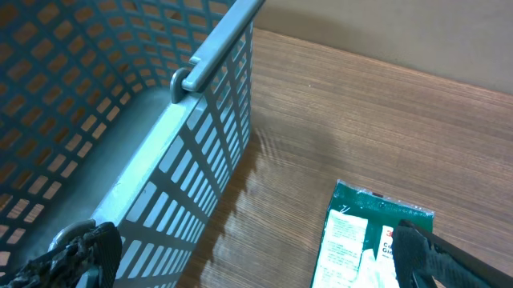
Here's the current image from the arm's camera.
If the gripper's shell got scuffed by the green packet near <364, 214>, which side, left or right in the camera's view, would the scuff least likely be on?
left
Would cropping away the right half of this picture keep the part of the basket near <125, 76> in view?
yes
